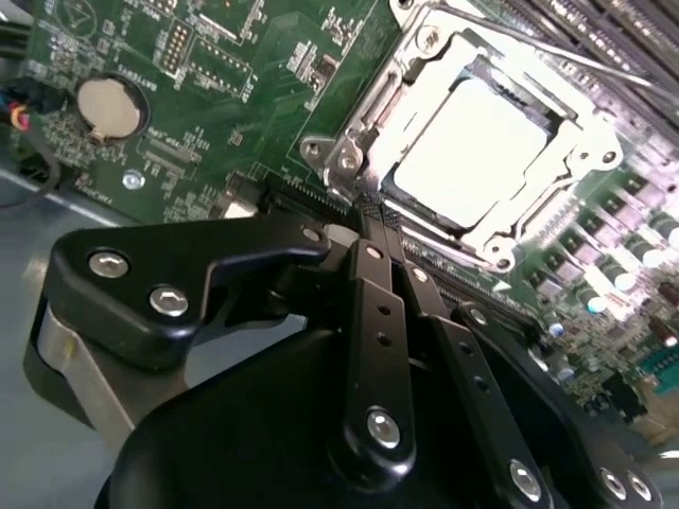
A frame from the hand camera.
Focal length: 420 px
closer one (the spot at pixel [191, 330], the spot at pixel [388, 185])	the spot at pixel [191, 330]
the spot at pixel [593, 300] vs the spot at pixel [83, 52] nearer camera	the spot at pixel [83, 52]
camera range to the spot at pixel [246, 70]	13.9 cm
